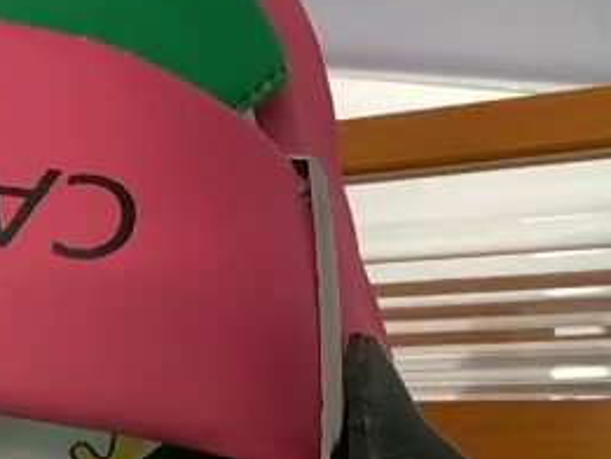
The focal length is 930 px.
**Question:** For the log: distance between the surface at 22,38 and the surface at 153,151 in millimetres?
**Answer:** 18 millimeters.

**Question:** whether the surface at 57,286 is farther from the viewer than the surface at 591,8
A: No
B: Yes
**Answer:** A

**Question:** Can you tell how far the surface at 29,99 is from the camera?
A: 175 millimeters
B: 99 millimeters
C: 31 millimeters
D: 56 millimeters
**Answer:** B

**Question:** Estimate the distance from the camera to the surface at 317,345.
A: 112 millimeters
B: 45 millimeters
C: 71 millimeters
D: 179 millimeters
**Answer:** A

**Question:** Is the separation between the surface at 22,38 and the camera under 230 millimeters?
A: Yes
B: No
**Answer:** A

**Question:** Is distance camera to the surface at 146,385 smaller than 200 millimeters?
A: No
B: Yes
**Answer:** B

